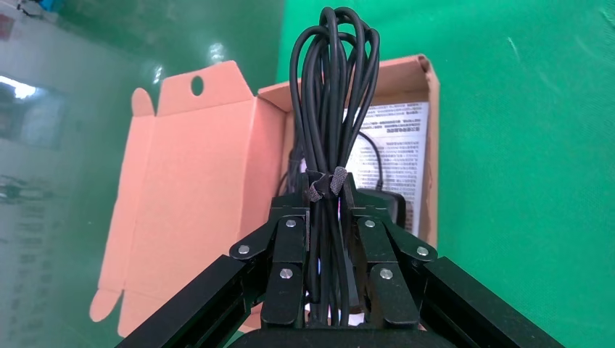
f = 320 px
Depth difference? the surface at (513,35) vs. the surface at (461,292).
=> 16.2 centimetres
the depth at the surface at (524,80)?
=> 24.3 centimetres
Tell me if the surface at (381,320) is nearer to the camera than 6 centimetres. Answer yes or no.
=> no
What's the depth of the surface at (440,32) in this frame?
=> 28.4 centimetres
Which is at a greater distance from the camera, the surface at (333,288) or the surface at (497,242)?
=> the surface at (497,242)
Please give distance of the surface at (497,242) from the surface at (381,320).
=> 20.1 centimetres
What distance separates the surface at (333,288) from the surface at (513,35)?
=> 24.9 centimetres
